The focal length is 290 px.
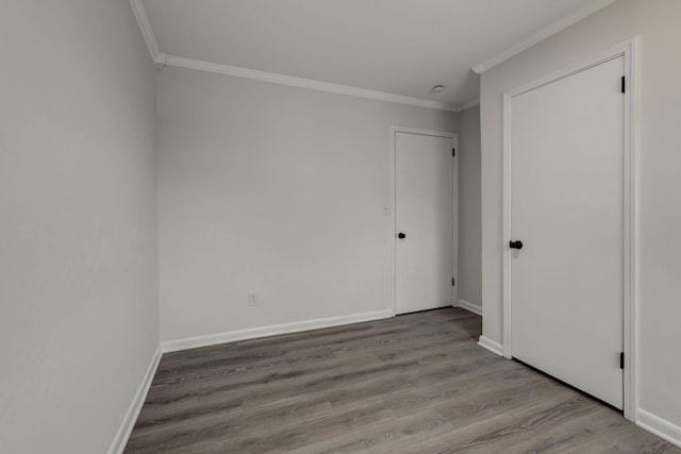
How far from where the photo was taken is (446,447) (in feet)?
4.92

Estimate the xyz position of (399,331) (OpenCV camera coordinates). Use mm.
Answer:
(590, 1042, 2947)

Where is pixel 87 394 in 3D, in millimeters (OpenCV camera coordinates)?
(-980, 652, 1144)

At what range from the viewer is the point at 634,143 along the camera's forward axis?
164cm

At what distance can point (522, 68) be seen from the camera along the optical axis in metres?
2.22

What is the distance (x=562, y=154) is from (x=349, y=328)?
2.32 m

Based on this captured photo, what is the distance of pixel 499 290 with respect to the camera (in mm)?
2459

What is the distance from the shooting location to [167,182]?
247 centimetres

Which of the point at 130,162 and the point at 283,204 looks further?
the point at 283,204

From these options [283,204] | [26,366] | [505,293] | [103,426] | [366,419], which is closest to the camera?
[26,366]

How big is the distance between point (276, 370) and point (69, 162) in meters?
1.84

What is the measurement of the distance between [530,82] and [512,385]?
7.11ft

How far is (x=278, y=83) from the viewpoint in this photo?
9.07 ft

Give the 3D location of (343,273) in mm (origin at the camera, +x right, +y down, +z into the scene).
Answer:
(28, 492, 3096)

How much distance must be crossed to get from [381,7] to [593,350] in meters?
2.54

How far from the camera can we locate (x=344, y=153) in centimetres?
304

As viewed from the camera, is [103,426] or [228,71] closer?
[103,426]

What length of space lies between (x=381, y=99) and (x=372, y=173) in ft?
2.63

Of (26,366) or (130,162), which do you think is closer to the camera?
(26,366)

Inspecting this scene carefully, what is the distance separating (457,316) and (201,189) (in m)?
2.97

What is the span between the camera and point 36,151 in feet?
2.80

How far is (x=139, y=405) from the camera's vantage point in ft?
5.82

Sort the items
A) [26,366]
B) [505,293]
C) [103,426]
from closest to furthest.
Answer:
[26,366]
[103,426]
[505,293]
